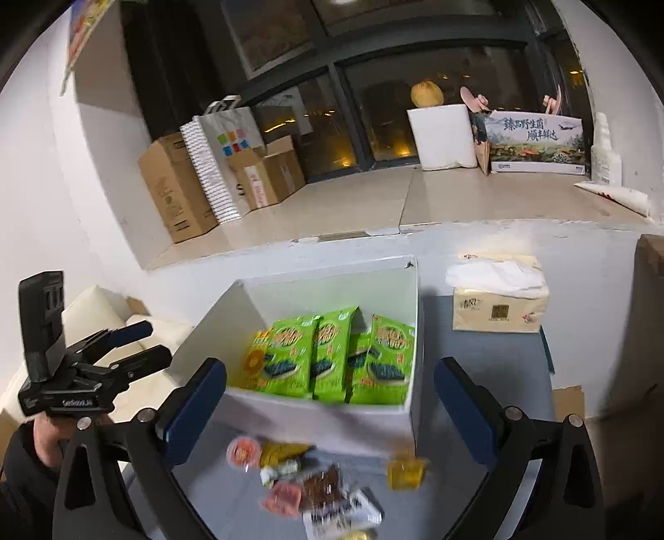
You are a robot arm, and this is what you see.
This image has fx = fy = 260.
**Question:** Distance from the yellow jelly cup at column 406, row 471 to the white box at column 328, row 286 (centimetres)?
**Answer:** 25.8 cm.

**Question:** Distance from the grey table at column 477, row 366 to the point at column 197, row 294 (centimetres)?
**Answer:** 71.8 cm.

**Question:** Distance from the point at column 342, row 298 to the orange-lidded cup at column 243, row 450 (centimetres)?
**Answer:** 24.5 cm.

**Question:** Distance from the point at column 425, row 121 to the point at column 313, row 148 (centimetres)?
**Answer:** 47.5 cm.

